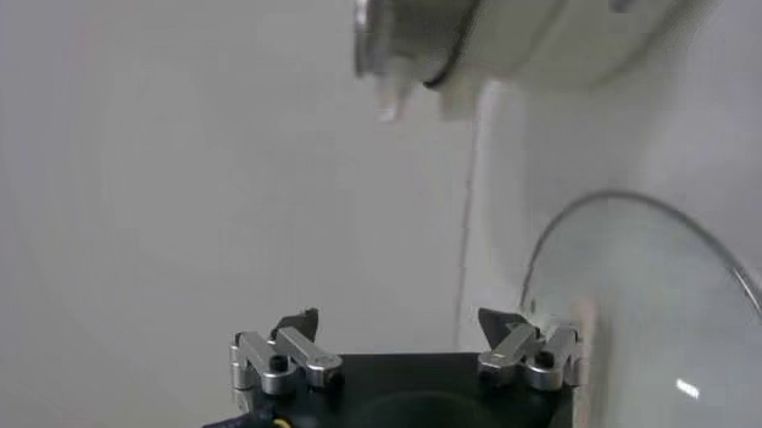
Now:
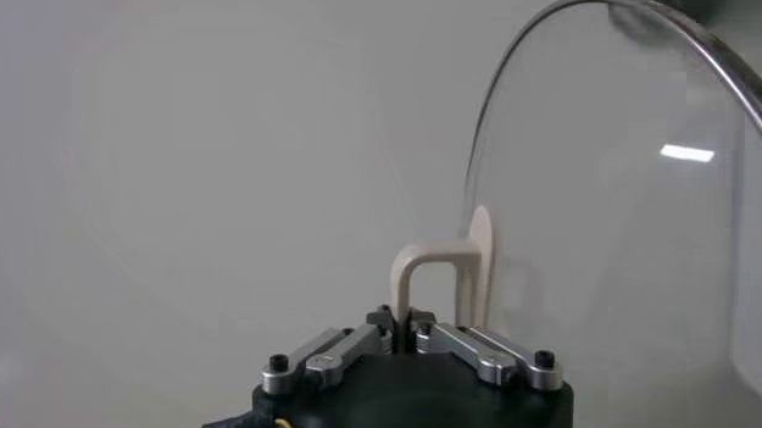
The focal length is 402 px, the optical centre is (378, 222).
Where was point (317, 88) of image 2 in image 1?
[139, 74]
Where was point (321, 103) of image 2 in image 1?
[140, 89]
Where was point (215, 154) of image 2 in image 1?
[6, 111]
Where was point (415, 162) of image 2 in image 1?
[221, 162]
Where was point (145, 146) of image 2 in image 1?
out of view
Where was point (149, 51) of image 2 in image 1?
out of view
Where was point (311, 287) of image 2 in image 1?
[94, 268]
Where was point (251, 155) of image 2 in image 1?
[52, 122]
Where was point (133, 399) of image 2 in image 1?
out of view
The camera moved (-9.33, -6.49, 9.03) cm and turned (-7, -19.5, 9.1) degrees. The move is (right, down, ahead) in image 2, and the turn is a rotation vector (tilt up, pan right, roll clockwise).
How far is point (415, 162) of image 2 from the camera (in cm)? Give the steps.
Same point in image 1: (221, 162)
Lens distortion: small
Corrected for the turn = (221, 162) rotated by (7, 19.5, -9.1) degrees = (352, 131)
Parallax in x = 352 − 415 = -63 px
Pixels from centre = 352 − 378 = -26 px
Depth = (focal length × move right − pixels from centre × move ahead) / parallax = (402 × (-9.33) − (-26) × 9.03) / (-63) = (-3750.66 − (-234.78)) / (-63) = -3515.88 / (-63) = 55.8 cm
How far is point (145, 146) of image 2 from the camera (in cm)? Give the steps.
Same point in image 1: out of view, so can't triangulate
Depth ≈ 65.8 cm
